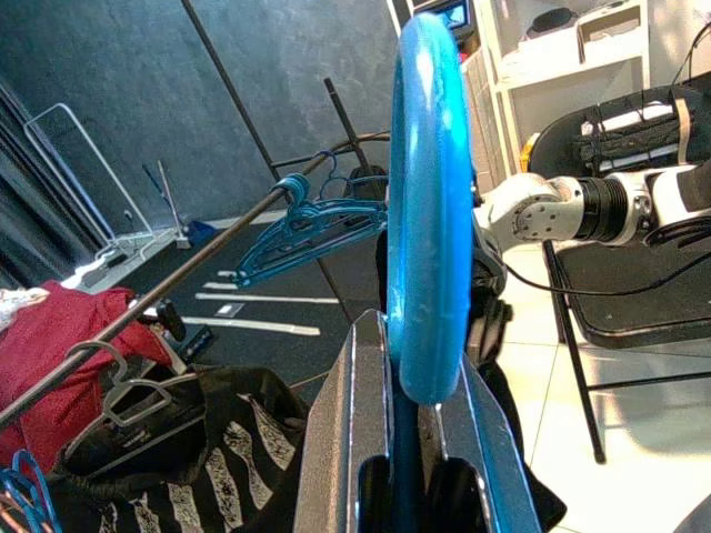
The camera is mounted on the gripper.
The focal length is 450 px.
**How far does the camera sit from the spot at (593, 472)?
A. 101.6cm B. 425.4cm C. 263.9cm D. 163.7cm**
A. 101.6cm

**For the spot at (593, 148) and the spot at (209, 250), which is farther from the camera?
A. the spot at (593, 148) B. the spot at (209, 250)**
A. the spot at (593, 148)

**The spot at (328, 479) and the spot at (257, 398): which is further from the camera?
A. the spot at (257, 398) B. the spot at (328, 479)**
A. the spot at (257, 398)

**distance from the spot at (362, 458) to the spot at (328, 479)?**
0.6cm

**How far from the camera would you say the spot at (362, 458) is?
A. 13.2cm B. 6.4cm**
B. 6.4cm

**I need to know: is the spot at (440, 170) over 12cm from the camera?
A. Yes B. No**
B. No

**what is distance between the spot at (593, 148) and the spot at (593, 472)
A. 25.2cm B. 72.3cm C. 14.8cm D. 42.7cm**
B. 72.3cm

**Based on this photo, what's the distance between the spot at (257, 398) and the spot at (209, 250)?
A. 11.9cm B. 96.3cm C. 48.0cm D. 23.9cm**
D. 23.9cm

